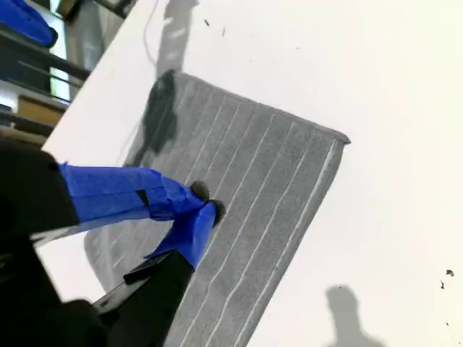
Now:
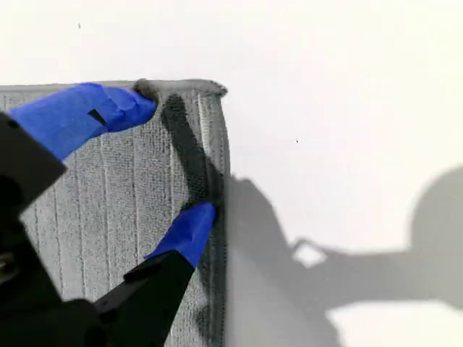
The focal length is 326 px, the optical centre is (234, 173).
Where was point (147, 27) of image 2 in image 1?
[289, 71]
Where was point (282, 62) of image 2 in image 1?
[354, 100]
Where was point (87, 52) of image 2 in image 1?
[249, 76]
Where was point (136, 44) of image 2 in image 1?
[279, 77]
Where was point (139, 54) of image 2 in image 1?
[279, 82]
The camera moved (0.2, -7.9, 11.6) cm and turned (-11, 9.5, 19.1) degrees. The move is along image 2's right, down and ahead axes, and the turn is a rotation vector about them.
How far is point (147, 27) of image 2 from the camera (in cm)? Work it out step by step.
Same point in image 1: (289, 71)
Lens distortion: small
Corrected for the turn = (289, 71) rotated by (11, -9.5, -19.1) degrees = (187, -6)
Parallax in x = 187 − 147 = 40 px
Pixels from centre = 187 − 234 = -47 px
Depth = (focal length × move right − pixels from centre × move ahead) ÷ parallax = (326 × 0.2 − (-47) × 11.6) ÷ 40 = (65.2 − (-545.2)) ÷ 40 = 610.4 ÷ 40 = 15.3 cm
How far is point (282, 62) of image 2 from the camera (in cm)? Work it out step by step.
Same point in image 1: (354, 100)
Lens distortion: small
Corrected for the turn = (354, 100) rotated by (11, -9.5, -19.1) degrees = (261, 7)
Parallax in y = 7 − 62 = -55 px
Pixels from centre = 7 − 173 = -166 px
Depth = (focal length × move down − pixels from centre × move ahead) ÷ parallax = (326 × (-7.9) − (-166) × 11.6) ÷ (-55) = (-2575.4 − (-1925.6)) ÷ (-55) = -649.8 ÷ (-55) = 11.8 cm
